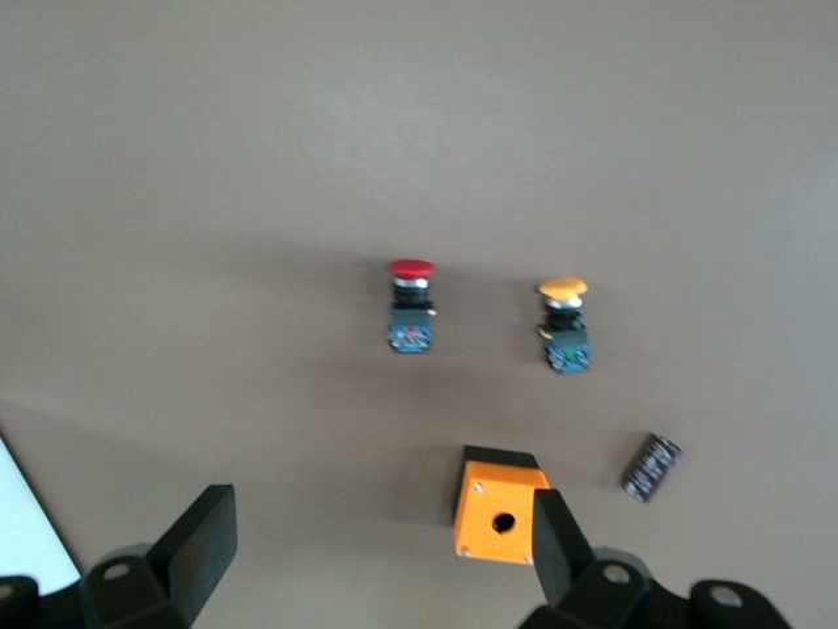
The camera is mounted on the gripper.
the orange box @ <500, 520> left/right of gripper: Right.
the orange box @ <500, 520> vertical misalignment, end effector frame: Down: 157 millimeters.
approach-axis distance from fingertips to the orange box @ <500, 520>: 273 millimeters.
